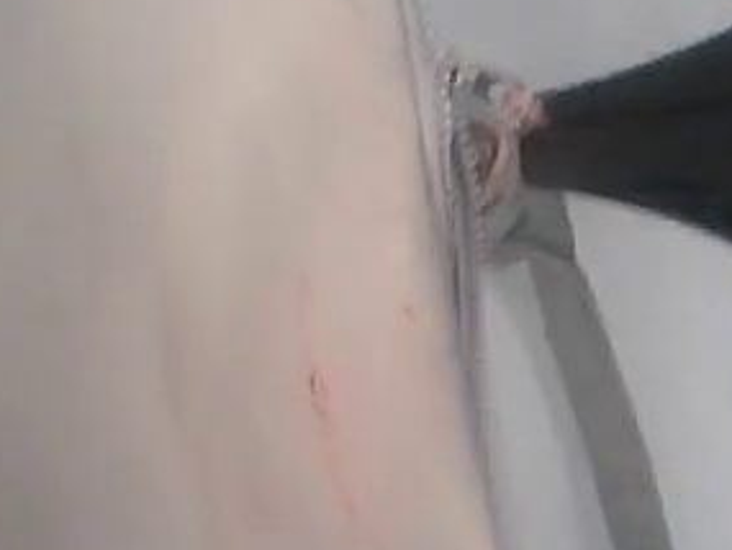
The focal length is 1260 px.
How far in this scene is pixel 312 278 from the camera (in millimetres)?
252

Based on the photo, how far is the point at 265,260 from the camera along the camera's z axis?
0.826ft

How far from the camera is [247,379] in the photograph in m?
0.25

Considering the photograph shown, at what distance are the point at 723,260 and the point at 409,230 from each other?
0.847 ft

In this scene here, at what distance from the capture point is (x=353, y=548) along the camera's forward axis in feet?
0.83

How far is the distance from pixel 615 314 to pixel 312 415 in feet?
0.69

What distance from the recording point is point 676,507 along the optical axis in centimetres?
43.3

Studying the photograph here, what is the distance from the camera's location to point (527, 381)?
40.7 centimetres

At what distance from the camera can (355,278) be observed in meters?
0.25

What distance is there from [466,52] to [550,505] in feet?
0.49

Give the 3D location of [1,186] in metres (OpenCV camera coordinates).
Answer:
(-0.068, -0.017, 0.234)

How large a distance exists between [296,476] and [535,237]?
0.18m

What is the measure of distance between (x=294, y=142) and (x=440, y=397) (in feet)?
0.20

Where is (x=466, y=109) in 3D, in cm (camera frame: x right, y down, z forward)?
(2.0, -3.3, 25.5)

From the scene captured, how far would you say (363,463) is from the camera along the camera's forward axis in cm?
25.4

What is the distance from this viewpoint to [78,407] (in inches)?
9.13

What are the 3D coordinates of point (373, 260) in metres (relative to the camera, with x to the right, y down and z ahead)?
(0.001, -0.003, 0.252)

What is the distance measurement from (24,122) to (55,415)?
0.06 m
